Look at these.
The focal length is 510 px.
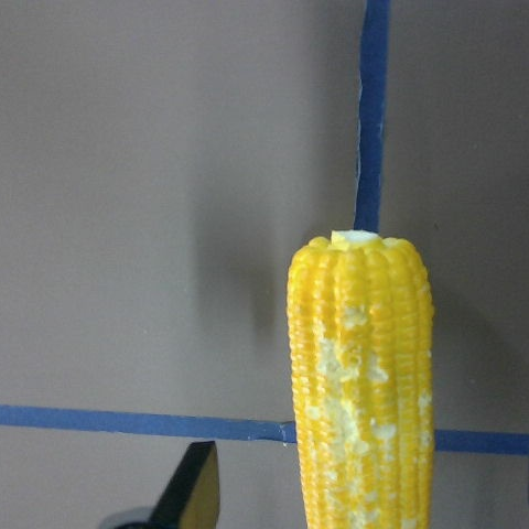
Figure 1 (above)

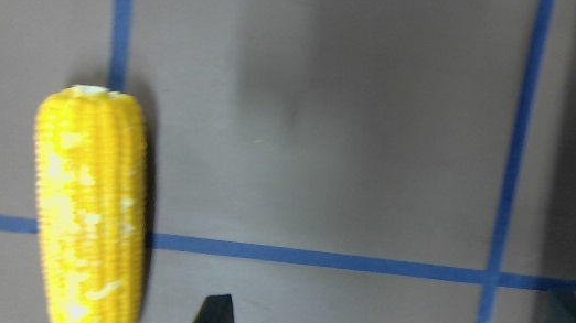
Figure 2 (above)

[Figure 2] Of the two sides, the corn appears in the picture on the left.
